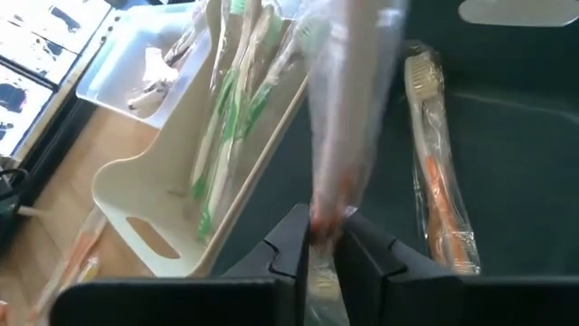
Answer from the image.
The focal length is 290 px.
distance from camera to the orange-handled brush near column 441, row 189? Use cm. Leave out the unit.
15.1
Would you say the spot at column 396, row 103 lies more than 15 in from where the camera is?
No
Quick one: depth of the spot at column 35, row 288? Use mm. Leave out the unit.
344
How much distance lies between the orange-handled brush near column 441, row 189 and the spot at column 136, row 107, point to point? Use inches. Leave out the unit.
13.2
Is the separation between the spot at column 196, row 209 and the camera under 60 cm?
Yes
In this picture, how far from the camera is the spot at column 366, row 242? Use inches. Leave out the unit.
2.9
